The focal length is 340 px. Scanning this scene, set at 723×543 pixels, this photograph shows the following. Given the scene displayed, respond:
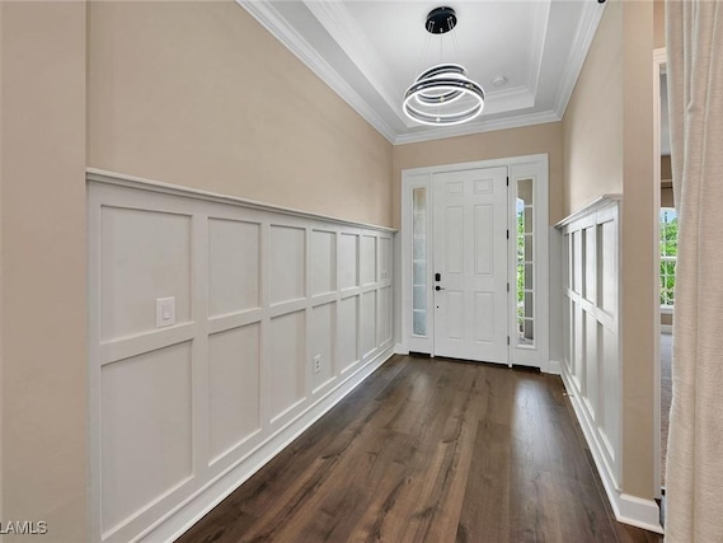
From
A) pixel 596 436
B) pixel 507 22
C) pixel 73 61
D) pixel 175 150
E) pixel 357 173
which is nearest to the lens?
pixel 73 61

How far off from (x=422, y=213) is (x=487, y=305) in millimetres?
1377

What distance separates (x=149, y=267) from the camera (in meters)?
1.50

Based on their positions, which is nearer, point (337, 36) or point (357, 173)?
point (337, 36)

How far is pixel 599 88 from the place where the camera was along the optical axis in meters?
2.12

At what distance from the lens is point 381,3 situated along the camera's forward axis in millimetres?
2329

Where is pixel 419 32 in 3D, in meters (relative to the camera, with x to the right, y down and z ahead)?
(0.45, -1.83, 2.62)

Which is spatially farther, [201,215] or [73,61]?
[201,215]

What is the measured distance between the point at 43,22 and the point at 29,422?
1262mm

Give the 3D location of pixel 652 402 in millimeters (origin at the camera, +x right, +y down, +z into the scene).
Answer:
(1393, 625, 1628)

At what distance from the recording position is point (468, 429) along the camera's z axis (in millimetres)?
2509

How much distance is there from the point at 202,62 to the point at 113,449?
1.81 m

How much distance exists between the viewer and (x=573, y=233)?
2881 mm

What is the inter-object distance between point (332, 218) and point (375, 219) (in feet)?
3.77

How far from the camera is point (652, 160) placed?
63.9 inches

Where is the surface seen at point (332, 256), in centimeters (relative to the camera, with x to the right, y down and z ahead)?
(-25, -13, 297)

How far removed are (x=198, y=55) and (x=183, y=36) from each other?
95mm

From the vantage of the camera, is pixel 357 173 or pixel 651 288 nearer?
pixel 651 288

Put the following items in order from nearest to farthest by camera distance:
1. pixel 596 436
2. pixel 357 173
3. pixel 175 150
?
pixel 175 150 < pixel 596 436 < pixel 357 173

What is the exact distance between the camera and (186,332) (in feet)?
5.40

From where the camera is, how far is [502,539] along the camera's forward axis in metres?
1.54

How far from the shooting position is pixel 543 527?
1607mm

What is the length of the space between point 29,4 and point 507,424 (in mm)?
3268
